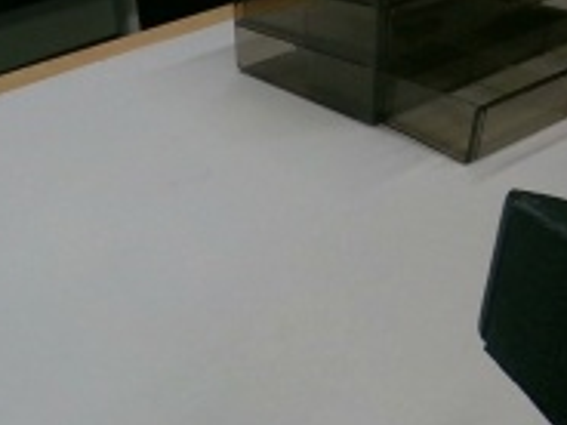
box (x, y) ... [445, 13]
